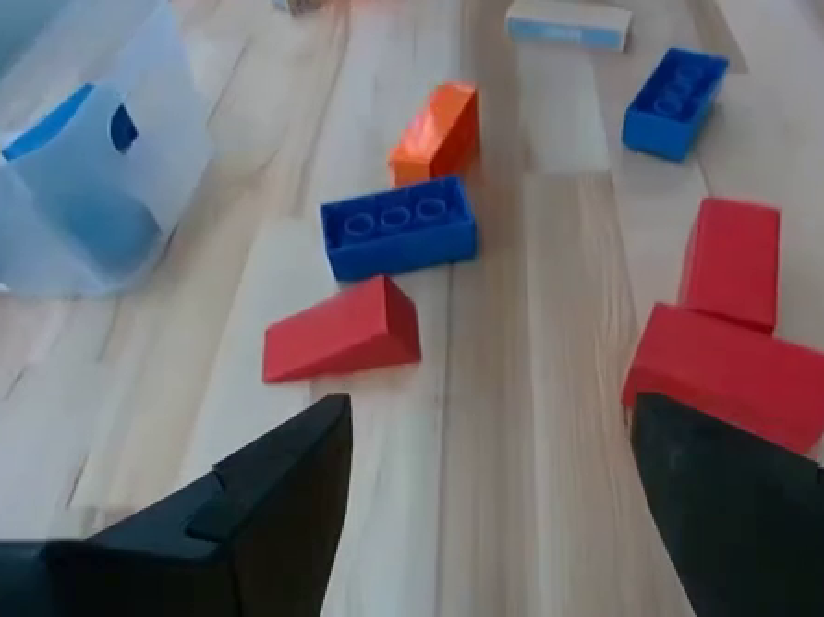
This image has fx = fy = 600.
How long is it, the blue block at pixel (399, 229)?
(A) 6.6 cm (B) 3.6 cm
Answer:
A
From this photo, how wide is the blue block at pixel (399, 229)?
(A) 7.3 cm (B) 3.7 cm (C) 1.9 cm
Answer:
B
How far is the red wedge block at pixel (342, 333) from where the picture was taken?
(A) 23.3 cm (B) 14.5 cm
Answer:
A
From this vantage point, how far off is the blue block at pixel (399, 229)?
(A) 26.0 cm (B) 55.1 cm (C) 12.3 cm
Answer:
A
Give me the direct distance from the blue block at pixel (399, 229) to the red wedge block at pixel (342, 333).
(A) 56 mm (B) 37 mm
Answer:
A
